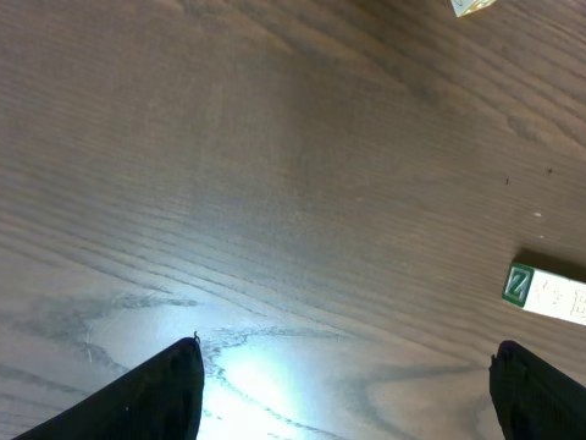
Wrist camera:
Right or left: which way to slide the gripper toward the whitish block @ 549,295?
right
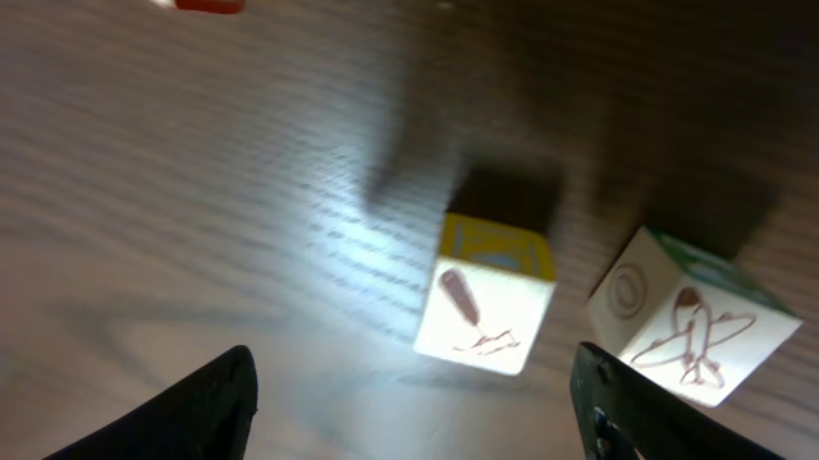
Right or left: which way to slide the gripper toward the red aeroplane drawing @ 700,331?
right
